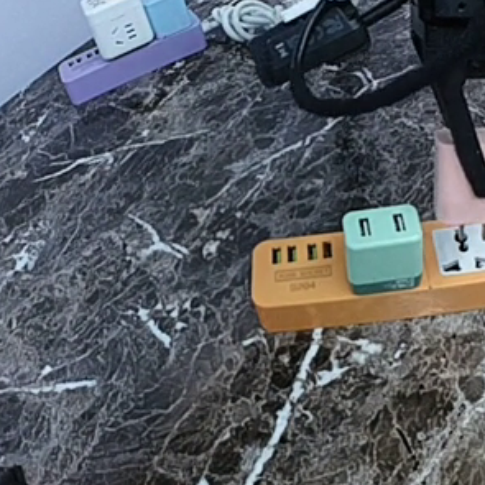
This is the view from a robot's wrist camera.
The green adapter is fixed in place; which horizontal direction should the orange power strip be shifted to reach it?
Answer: Right.
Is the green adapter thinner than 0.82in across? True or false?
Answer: False.
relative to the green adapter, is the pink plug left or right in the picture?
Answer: Right.
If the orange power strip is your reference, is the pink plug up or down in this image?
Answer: Up.
